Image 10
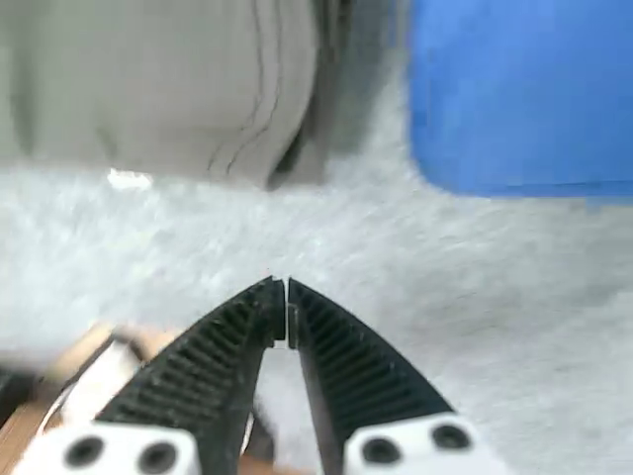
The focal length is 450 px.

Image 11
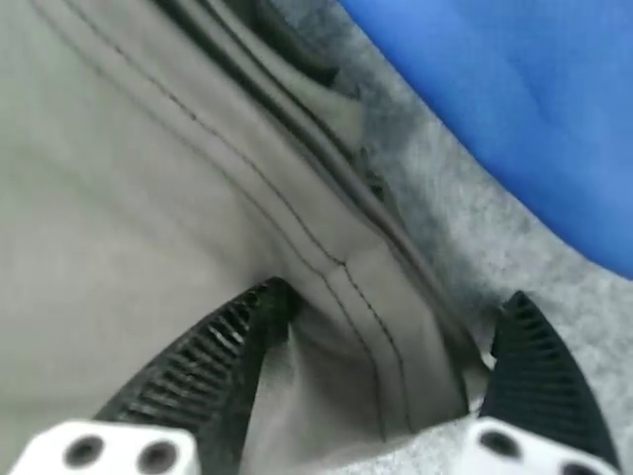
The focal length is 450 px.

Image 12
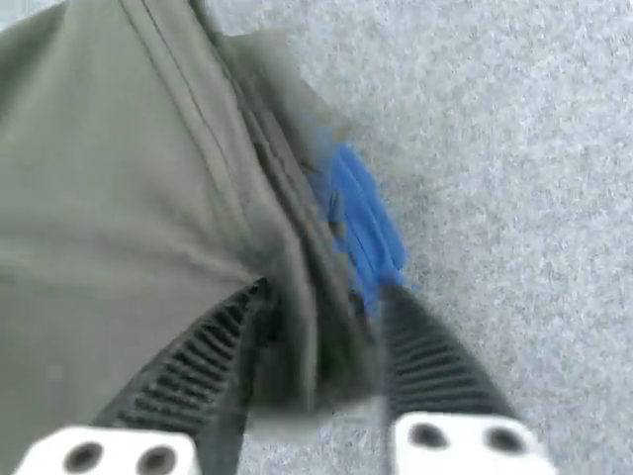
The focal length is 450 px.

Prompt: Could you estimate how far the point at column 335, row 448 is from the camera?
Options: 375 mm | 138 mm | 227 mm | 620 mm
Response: 227 mm

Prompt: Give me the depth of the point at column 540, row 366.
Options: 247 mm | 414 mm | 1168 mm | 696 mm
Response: 247 mm

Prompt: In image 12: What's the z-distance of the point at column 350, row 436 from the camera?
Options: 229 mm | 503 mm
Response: 229 mm

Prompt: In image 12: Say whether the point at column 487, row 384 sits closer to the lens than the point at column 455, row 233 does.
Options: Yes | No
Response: Yes

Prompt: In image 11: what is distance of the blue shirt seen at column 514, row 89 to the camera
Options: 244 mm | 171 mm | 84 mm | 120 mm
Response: 84 mm

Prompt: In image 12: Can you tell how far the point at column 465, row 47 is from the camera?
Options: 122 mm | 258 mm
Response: 258 mm

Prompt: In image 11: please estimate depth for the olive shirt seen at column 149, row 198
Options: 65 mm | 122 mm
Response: 122 mm

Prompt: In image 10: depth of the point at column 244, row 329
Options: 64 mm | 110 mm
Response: 110 mm

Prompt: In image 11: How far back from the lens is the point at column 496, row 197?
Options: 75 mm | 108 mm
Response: 108 mm

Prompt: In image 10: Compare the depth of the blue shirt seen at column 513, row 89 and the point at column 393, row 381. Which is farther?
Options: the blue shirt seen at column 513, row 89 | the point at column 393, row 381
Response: the blue shirt seen at column 513, row 89

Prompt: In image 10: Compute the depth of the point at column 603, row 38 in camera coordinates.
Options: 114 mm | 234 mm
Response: 114 mm

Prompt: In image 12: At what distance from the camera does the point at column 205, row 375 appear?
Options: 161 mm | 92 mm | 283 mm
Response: 92 mm

